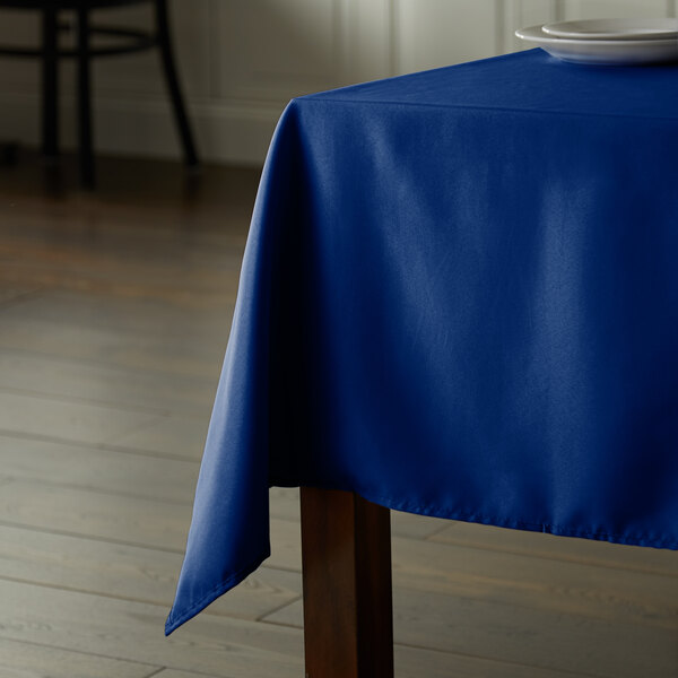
**Question:** The stacked plate near [608, 41]: more than 1.3 metres from the lens or not?
**Answer:** yep

**Question:** how far apart the spot at pixel [442, 417] and the stacked plate near [608, 41]
**Answer:** 0.45 metres

**Question:** Tell me if the spot at pixel [442, 417] is beyond 6 metres from the camera.
**Answer:** nope

